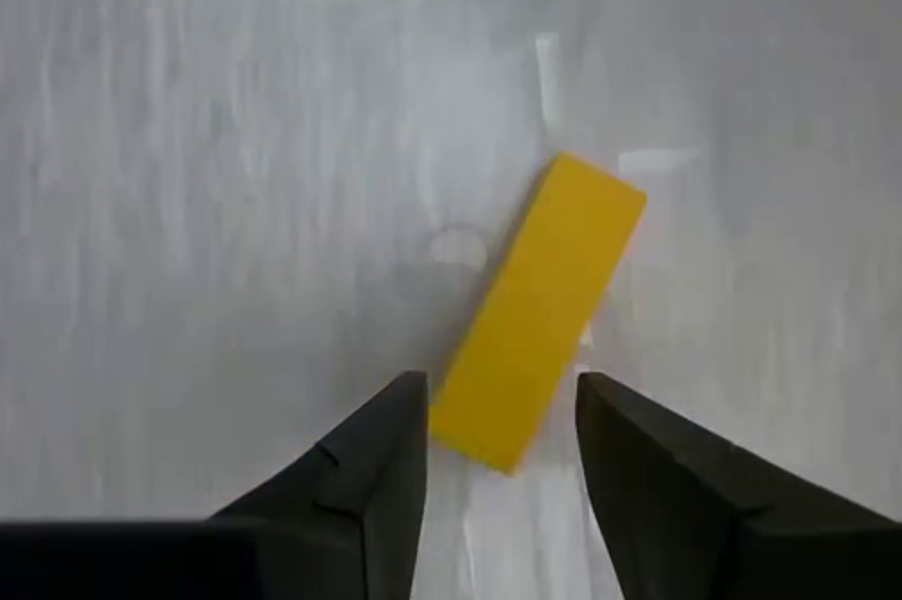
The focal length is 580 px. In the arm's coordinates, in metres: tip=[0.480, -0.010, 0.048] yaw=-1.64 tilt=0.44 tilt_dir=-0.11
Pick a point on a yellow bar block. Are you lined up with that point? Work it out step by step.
Yellow bar block: at (539, 311)
Spot straight below the gripper: (484, 387)
Gap right in the picture ≈ 0.013 m
Gap up in the picture ≈ 0.018 m
Picture right, in the arm's axes = (cos(yaw), sin(yaw)) = (cos(-1.64), sin(-1.64)) = (-0.069, -0.998)
Picture up, in the arm's axes = (-sin(yaw), cos(yaw)) = (0.998, -0.069)
Move = gap right × picture right + gap up × picture up = 0.013 × (-0.069, -0.998) + 0.018 × (0.998, -0.069) = (0.017, -0.014) m
Target = tip + move = (0.480, -0.010) + (0.017, -0.014) = (0.497, -0.024) m
Length of the move = √(0.017² + (-0.014)²) = 0.022 m
Lined up (within 0.02 m)? 0.022 ≥ 0.02, so no
